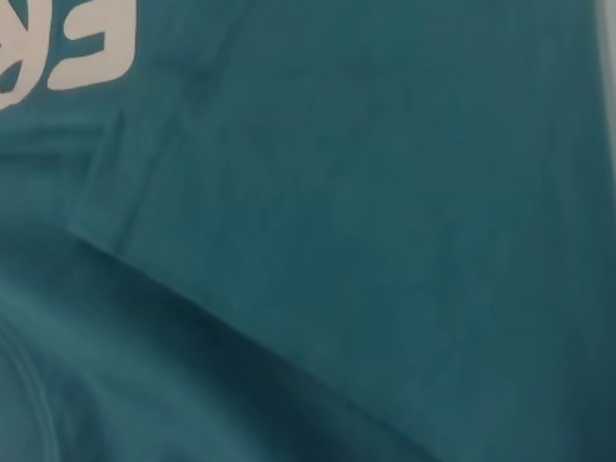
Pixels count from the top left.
Q: How far is the spot at pixel (606, 8) from where the picture was taken?
A: The camera is separated from the spot at pixel (606, 8) by 21.7 centimetres.
Q: Find the depth of the shirt near (423, 153).
A: In camera coordinates, the shirt near (423, 153) has a depth of 22.8 centimetres.
Q: How far is the spot at pixel (496, 28) from me, looking through this camera?
A: The distance between the camera and the spot at pixel (496, 28) comes out to 22.5 centimetres.
Q: Is the spot at pixel (342, 42) less than 30 centimetres out from the lens? Answer yes or no.
A: yes
Q: Estimate the camera's range to the spot at pixel (113, 260).
A: The camera is separated from the spot at pixel (113, 260) by 27.2 centimetres.
